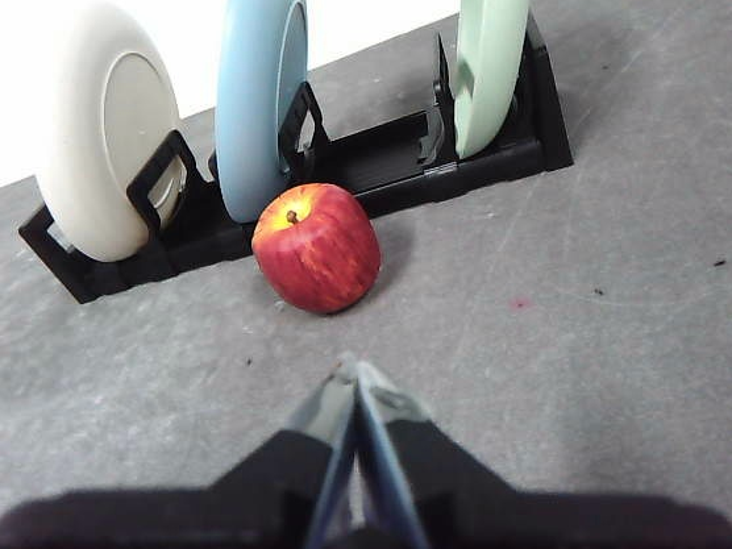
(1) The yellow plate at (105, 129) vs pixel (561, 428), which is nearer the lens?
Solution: Pixel (561, 428) is closer to the camera.
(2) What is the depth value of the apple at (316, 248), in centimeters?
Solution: Estimated at 31.3cm.
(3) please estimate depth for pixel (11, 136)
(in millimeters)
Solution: Estimated at 831mm.
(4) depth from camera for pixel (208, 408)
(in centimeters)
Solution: Close to 33.0cm.
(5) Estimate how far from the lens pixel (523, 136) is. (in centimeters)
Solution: About 37.7cm.
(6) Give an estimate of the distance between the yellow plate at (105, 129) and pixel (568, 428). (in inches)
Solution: Looks like 13.3in.
